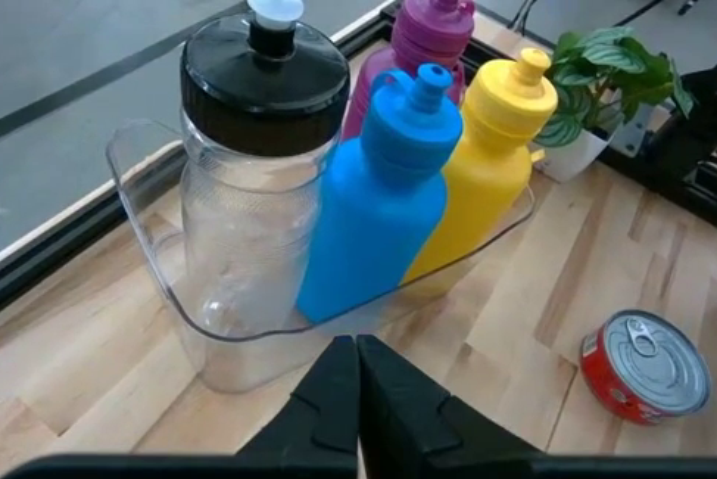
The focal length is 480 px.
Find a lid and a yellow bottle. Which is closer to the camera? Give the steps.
Lid: at (265, 68), depth: about 17.5 cm
Yellow bottle: at (510, 102), depth: about 25.1 cm
Depths: 17.5 < 25.1
Closer: lid
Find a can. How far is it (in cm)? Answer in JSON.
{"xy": [644, 369], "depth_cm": 35.5}
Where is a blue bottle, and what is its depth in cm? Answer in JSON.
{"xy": [383, 199], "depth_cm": 25.0}
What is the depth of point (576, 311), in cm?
41.4
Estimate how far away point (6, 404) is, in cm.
28.9
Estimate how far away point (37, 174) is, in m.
1.405
